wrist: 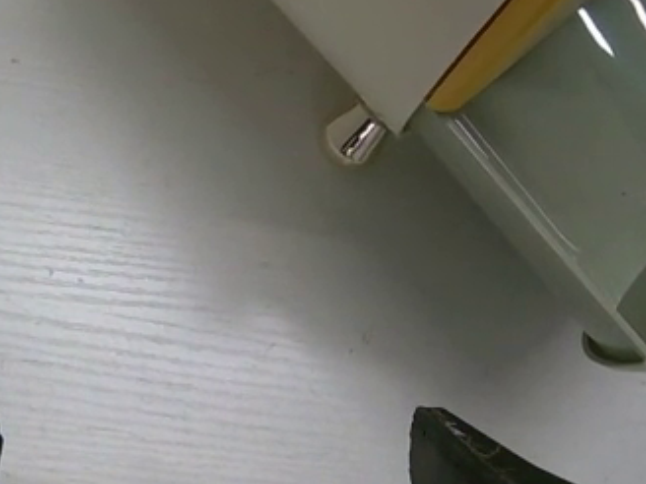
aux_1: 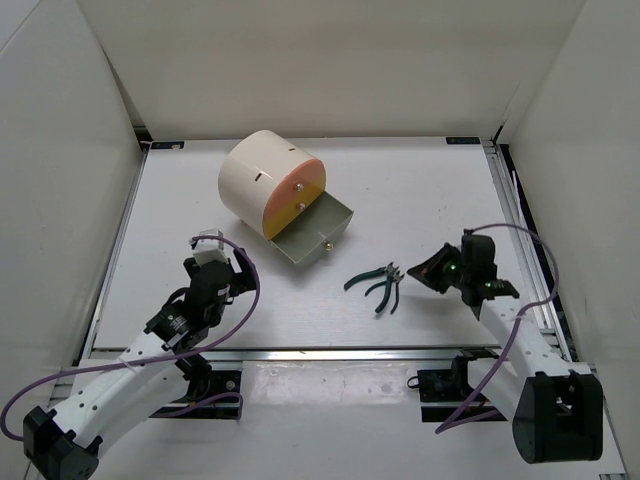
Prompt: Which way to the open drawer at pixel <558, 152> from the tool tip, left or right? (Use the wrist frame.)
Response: right

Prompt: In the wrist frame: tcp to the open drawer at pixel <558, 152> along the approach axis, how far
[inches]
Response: 6.8 inches

